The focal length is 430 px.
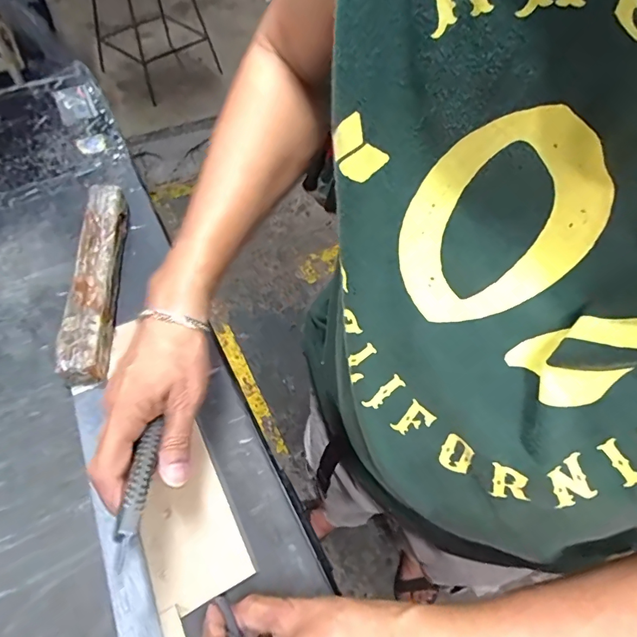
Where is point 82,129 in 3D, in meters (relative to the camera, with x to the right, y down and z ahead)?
(-0.375, -0.301, 0.679)

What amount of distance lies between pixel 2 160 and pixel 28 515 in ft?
1.746

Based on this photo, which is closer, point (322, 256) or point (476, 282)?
point (476, 282)

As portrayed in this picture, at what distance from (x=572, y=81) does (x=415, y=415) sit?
0.173 m

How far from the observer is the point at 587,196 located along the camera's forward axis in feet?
0.575

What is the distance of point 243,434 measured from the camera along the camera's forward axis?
40.1cm

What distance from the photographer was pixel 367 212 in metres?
0.222

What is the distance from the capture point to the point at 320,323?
1.421 feet

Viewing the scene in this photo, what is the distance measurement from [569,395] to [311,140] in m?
0.283

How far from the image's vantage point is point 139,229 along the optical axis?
54.0cm

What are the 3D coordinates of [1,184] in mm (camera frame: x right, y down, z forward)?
(-448, -189, 604)

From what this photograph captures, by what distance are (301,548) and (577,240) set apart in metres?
0.304

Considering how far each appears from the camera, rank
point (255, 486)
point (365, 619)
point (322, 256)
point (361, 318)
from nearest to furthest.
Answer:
point (361, 318) < point (365, 619) < point (255, 486) < point (322, 256)

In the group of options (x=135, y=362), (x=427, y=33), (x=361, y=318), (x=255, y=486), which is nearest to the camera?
(x=427, y=33)

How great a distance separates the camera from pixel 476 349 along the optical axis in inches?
8.71

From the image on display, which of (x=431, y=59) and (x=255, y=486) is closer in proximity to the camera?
(x=431, y=59)

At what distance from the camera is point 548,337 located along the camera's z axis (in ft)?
0.668

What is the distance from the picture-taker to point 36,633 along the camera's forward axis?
1.037 ft

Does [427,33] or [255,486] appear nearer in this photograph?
[427,33]

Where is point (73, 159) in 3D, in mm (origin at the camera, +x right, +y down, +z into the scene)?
(-367, -238, 639)

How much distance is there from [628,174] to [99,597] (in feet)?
1.401

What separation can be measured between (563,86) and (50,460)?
452 millimetres

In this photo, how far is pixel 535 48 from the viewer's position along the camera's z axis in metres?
0.151
